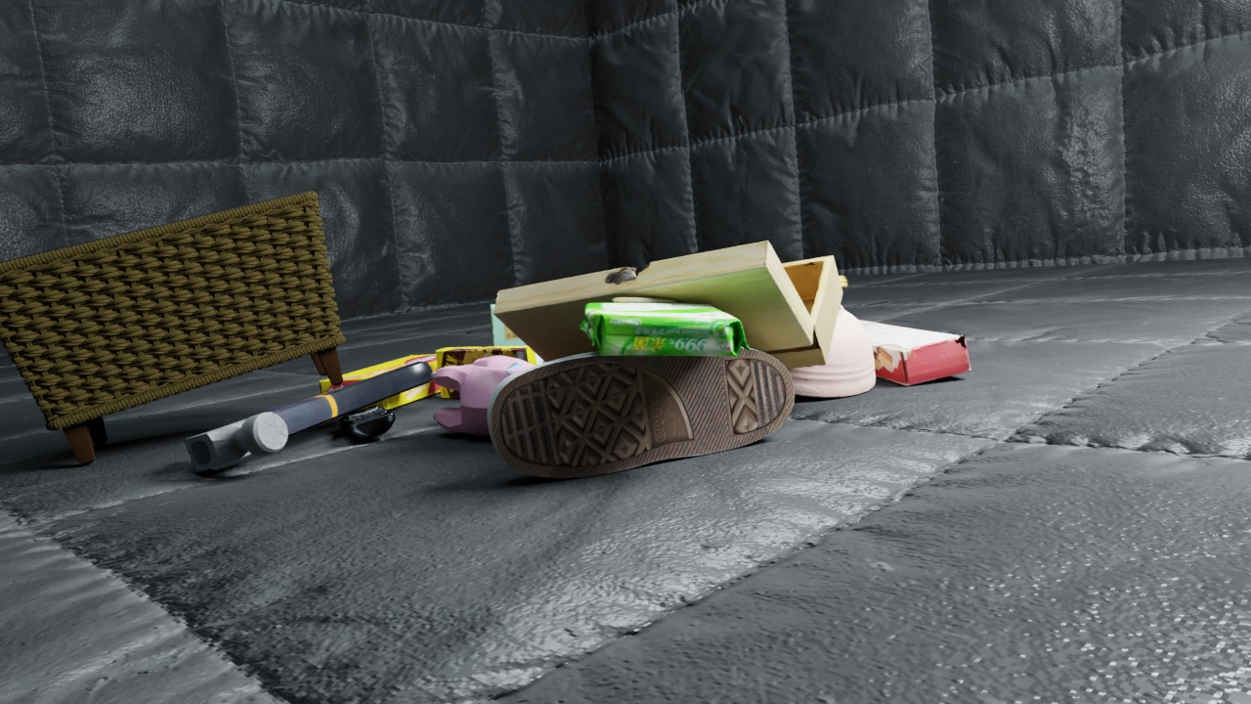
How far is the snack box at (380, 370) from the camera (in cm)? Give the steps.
Edges: (320, 390), (436, 358)
Actual size across the view ≈ 15.2 cm
Size in pixels = √((436 - 320)² + (390 - 358)²) = 120 px
Focal length ≈ 900 px
Distance = focal length · actual size / size in pixels = 900 · 15.2 / 120 = 114.0 cm
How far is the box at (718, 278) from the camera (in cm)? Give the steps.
Edges: (496, 293), (842, 306)
Actual size across the view ≈ 31.6 cm
Size in pixels = √((842 - 496)² + (306 - 293)²) = 346 px
Distance = focal length · actual size / size in pixels = 900 · 31.6 / 346 = 82.2 cm
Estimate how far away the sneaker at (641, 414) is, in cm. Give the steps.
Edges: (488, 429), (794, 385)
Actual size across the view ≈ 24.7 cm
Size in pixels = √((794 - 488)² + (429 - 385)²) = 309 px
Distance = focal length · actual size / size in pixels = 900 · 24.7 / 309 = 71.9 cm
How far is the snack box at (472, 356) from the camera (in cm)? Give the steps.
Edges: (436, 368), (542, 361)
Actual size across the view ≈ 12.7 cm
Size in pixels = √((542 - 436)² + (368 - 361)²) = 106 px
Distance = focal length · actual size / size in pixels = 900 · 12.7 / 106 = 107.8 cm
